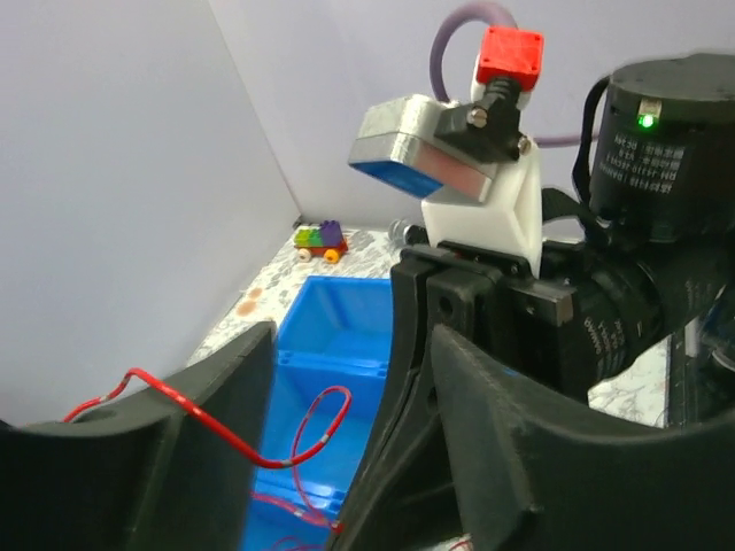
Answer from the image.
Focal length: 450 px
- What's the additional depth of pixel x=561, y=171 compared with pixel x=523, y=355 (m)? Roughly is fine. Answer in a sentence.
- With pixel x=523, y=355 set to zero depth, pixel x=561, y=171 sits at 0.56 m.
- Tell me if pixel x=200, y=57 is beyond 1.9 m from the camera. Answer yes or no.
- No.
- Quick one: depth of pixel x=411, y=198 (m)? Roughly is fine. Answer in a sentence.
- Pixel x=411, y=198 sits 0.88 m from the camera.
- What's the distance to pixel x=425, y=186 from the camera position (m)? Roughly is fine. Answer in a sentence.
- The z-distance from the camera to pixel x=425, y=186 is 0.15 m.
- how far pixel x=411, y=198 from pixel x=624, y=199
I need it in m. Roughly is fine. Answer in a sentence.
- The vector from pixel x=411, y=198 to pixel x=624, y=199 has a length of 0.72 m.
